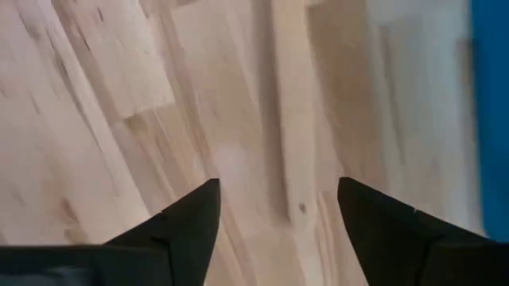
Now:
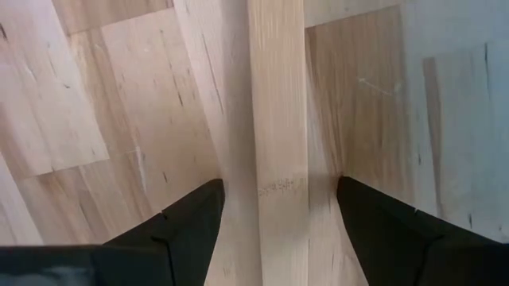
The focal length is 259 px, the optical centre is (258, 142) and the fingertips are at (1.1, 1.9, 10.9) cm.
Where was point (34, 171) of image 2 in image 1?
[121, 116]
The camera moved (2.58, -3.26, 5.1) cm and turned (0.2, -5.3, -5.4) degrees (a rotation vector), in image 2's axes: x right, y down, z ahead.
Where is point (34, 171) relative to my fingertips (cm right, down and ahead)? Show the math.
In image 1: (121, 116)
Lens distortion: small
Corrected for the turn = (121, 116) rotated by (-0.2, 5.3, 5.4) degrees = (153, 107)
Disparity in x = 153 - 34 = 119 px
Pixels from centre = 153 - 258 = -105 px
Depth = (focal length · move right - pixels from centre · move ahead) / disparity = (259 · 2.58 - (-105) · 5.1) / 119 = (668.22 - (-535.5)) / 119 = 1203.72 / 119 = 10.1 cm
Right of the camera ≈ -8.9 cm
Down from the camera ≈ 1.2 cm
From the fingertips = (right, down, depth) - fingertips = (-8.9, 1.2, 10.1) - (1.1, 1.9, 10.9) = (-10.0, -0.7, -0.8) cm
If I closed now, would that point be between the fingertips? no
